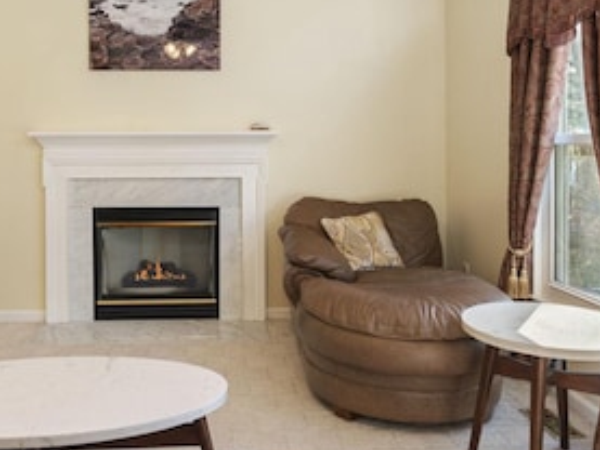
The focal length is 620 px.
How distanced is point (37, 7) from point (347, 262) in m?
2.73

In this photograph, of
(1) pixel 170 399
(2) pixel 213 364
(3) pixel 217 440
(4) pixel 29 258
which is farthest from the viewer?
(4) pixel 29 258

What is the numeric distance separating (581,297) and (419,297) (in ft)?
2.82

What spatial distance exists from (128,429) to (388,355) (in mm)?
1272

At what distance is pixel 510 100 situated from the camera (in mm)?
3513

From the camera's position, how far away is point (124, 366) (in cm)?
235

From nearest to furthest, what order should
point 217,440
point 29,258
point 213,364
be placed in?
point 217,440 < point 213,364 < point 29,258

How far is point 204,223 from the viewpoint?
4.37m

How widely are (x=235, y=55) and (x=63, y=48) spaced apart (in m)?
1.20

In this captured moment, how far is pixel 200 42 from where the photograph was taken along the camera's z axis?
13.7 ft

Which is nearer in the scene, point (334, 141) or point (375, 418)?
point (375, 418)

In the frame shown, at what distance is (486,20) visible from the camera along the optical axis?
3843mm

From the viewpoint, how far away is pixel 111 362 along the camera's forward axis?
2.39m

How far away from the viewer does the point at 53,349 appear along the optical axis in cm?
372

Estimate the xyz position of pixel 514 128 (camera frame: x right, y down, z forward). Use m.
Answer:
(1.12, -0.53, 3.39)

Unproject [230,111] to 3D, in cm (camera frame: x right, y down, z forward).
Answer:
(-50, -82, 431)

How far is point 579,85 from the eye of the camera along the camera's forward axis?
10.3 feet

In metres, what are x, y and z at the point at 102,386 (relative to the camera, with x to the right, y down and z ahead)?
(-0.69, 0.55, 2.16)

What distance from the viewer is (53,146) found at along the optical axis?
409 cm

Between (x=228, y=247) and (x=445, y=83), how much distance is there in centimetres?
195

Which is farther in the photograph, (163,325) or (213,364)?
(163,325)

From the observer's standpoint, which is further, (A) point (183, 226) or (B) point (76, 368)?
(A) point (183, 226)

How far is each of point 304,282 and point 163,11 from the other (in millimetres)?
2178
